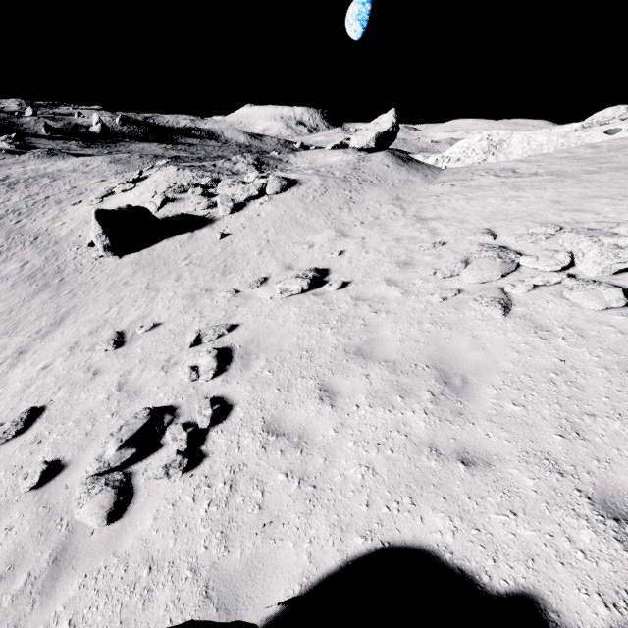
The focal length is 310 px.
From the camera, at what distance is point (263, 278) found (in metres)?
10.6

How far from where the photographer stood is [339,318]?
759cm

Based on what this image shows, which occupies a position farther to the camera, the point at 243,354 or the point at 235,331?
the point at 235,331

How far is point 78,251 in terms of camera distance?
57.2 feet

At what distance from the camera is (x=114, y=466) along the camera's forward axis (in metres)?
5.10

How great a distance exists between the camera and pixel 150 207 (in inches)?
747

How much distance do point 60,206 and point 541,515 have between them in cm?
3212

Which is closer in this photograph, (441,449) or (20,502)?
(441,449)

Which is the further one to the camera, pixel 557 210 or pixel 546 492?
pixel 557 210

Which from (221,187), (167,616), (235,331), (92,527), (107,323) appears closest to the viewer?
(167,616)

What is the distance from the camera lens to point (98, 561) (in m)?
4.05

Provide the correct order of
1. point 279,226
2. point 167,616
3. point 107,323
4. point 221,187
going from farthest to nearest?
point 221,187 → point 279,226 → point 107,323 → point 167,616

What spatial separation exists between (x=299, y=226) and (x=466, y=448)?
41.0 feet

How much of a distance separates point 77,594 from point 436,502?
4448mm

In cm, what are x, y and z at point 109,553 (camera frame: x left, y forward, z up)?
(267, 410, -313)

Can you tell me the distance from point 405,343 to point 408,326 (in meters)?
0.60

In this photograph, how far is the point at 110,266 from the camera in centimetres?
1509

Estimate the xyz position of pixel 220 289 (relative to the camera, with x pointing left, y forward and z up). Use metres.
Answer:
(3.22, 10.77, 0.82)

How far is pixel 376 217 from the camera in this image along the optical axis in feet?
45.6

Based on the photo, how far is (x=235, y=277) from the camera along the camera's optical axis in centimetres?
1148

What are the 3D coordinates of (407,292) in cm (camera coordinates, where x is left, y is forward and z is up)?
(-232, 777, 52)

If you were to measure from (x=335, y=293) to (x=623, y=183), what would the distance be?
10.2 metres

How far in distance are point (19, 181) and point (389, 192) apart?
128ft
